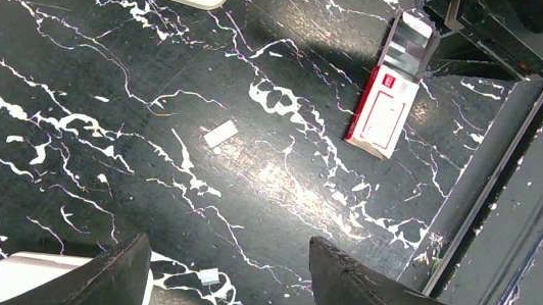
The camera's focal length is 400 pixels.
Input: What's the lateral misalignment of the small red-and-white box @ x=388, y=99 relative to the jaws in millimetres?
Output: right 130
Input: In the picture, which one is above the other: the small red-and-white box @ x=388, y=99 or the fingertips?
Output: the small red-and-white box @ x=388, y=99
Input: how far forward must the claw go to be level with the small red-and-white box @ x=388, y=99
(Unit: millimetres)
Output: 191
